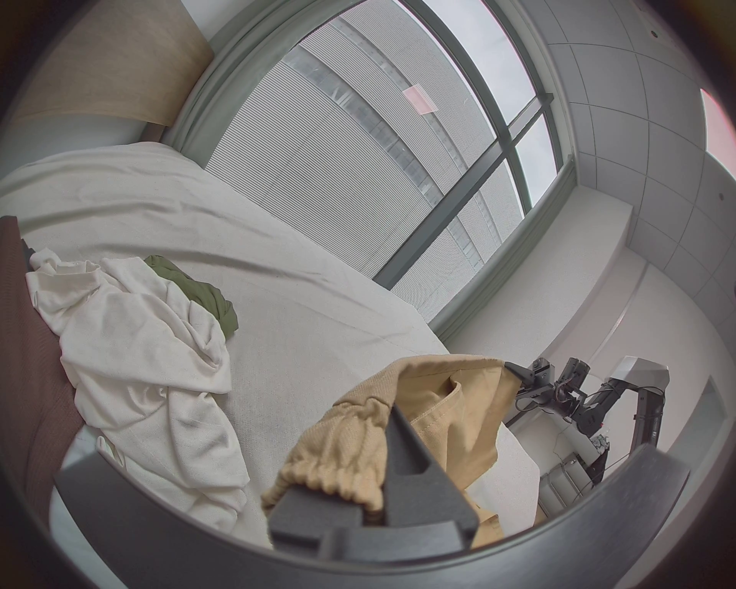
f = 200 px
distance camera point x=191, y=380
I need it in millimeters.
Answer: Roughly 132 mm.
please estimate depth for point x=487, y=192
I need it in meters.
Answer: Point x=487, y=192 sits about 1.365 m away.
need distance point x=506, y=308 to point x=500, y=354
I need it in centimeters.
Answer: approx 47.1 cm
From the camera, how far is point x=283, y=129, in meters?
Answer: It's about 0.778 m away.
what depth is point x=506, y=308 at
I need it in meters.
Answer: 1.787 m, roughly.
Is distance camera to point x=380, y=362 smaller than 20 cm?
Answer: no
